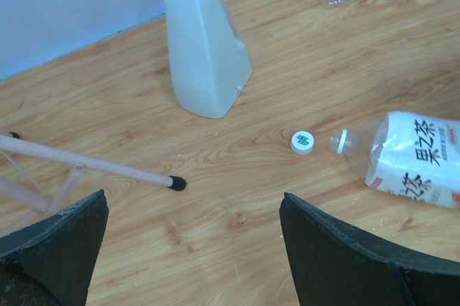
Which sits closer to the frame's right border: the white tapered block seen at 208,53 or the white cap seen at 302,140?
[A] the white cap
[B] the white tapered block

A

If a horizontal line swept down the image from its top edge, which would it touch first, the white cap seen at 302,140 or the white tapered block seen at 208,53?
[A] the white tapered block
[B] the white cap

A

To set a cup at the far left of the pair in the image, next to which object should it go, the white cap seen at 302,140 or the white tapered block seen at 208,53?
[A] the white cap
[B] the white tapered block

B

If this image loads line by line from the top down, which of the white tapered block seen at 208,53 or the white cap seen at 302,140 appears on screen first?
[A] the white tapered block
[B] the white cap

A

